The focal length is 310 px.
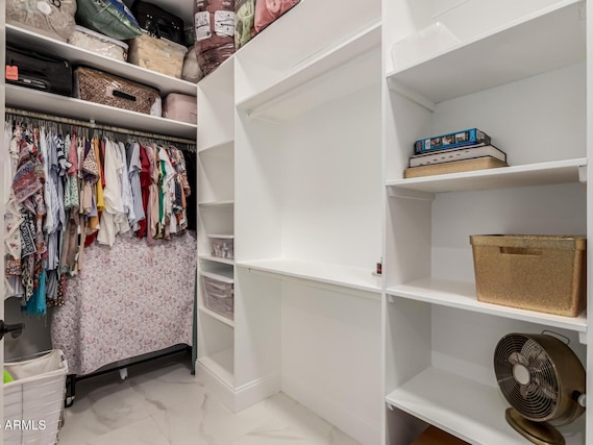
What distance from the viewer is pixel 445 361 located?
4.23 ft

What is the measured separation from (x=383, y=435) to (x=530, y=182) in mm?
1025

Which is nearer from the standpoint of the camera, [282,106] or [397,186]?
[397,186]

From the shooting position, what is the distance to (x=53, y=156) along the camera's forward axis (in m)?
1.87

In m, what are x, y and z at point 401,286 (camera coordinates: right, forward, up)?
(0.40, 1.17, -0.24)

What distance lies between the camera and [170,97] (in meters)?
2.37

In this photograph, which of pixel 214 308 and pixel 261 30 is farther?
pixel 214 308

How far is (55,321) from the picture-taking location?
77.4 inches

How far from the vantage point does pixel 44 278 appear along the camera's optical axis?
6.08ft

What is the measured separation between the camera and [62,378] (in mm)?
1708

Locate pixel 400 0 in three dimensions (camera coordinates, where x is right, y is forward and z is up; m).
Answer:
(0.41, 1.21, 0.87)

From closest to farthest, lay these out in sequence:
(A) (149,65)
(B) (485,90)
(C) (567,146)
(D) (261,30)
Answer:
(C) (567,146), (B) (485,90), (D) (261,30), (A) (149,65)

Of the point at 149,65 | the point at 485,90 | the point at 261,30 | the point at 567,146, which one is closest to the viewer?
the point at 567,146

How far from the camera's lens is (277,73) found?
79.5 inches

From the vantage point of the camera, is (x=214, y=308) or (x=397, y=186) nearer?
(x=397, y=186)

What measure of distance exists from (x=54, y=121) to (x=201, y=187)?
3.12ft

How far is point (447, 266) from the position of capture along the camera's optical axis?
1.29 metres

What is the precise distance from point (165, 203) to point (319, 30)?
58.6 inches

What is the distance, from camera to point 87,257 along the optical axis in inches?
79.4

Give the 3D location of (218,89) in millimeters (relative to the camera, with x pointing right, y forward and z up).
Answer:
(-574, 2321, 986)

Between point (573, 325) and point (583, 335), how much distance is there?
0.03 m

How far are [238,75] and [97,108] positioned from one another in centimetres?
90

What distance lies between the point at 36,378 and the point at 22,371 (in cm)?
30
